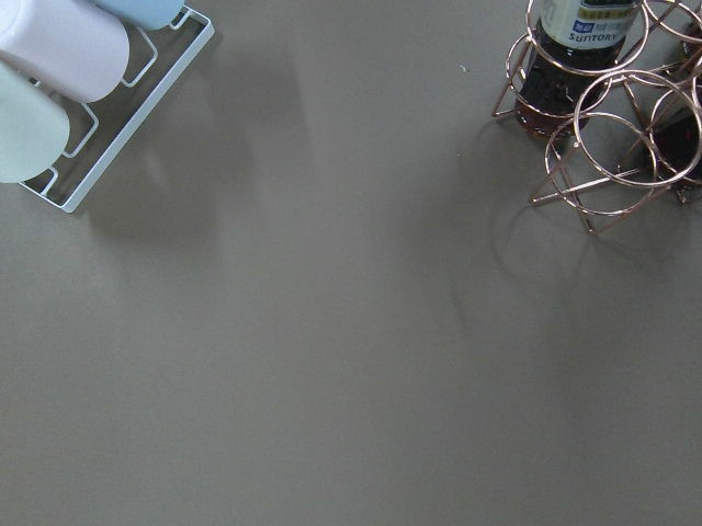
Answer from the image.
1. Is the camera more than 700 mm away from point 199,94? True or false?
False
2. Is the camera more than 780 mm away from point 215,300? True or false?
False
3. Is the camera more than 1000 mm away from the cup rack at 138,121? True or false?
False
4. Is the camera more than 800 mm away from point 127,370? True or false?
False
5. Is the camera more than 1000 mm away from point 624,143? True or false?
False
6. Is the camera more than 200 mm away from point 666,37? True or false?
True
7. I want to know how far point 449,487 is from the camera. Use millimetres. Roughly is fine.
397 mm from the camera.
